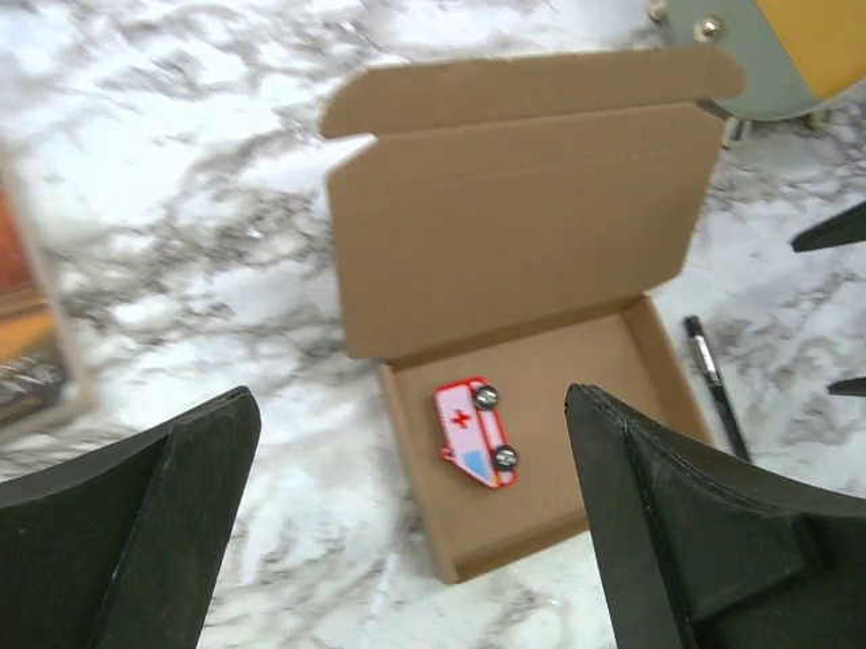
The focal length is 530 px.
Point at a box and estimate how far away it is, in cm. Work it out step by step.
Location: (524, 195)
Edge pixels: (528, 57), (569, 535)
Span in the image = √((569 - 528)² + (535 - 57)²) = 480 px
Real span ≈ 27.0 cm
Depth = focal length · real span / span in the image = 530 · 27.0 / 480 = 29.8 cm
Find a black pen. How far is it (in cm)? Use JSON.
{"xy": [705, 358], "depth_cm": 40.5}
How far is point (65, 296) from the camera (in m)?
0.31
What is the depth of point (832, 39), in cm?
37.8
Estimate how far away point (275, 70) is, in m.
0.40
